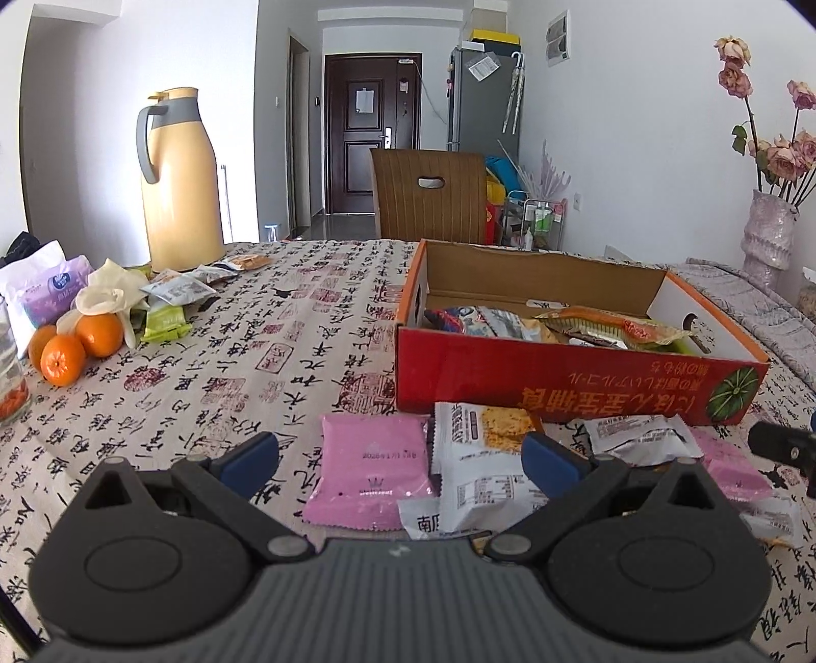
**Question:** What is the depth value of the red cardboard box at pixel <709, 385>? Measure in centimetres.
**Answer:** around 22.3 centimetres

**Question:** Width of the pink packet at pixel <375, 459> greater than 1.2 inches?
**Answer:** yes

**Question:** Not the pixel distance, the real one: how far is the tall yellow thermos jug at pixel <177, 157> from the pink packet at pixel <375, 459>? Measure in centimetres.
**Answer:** around 53.7 centimetres

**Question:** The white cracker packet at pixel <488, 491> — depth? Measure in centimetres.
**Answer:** around 16.4 centimetres

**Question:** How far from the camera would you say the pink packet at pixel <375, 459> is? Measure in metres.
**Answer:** around 0.205 metres

